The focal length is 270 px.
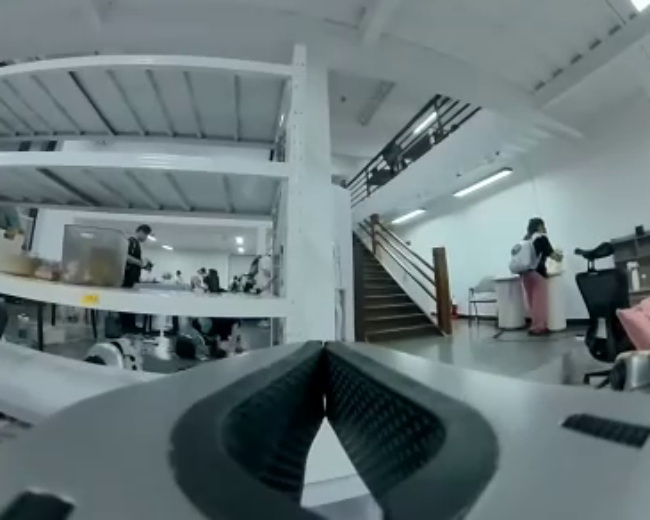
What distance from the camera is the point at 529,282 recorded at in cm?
295.2

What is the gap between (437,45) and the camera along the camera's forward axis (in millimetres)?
1627

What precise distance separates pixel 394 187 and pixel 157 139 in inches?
158.00

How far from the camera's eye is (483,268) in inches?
158.74

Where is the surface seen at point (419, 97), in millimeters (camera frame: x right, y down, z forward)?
(1694, -2820, 4037)

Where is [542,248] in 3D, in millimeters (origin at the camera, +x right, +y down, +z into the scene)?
(2660, -56, 2807)

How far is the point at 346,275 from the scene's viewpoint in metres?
3.428

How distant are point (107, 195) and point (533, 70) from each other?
336.3 cm

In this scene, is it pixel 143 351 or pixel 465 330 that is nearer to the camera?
pixel 143 351

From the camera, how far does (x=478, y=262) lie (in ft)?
13.553

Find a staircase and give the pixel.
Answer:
(401, 276)

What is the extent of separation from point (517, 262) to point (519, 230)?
0.835 meters

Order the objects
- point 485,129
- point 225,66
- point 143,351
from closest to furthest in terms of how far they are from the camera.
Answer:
point 225,66 < point 143,351 < point 485,129

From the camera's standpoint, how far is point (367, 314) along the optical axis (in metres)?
3.822

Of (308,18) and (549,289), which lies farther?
(549,289)

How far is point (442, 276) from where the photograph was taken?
3.649 meters

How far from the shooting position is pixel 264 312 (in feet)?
2.400

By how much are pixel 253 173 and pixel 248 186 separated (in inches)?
7.78
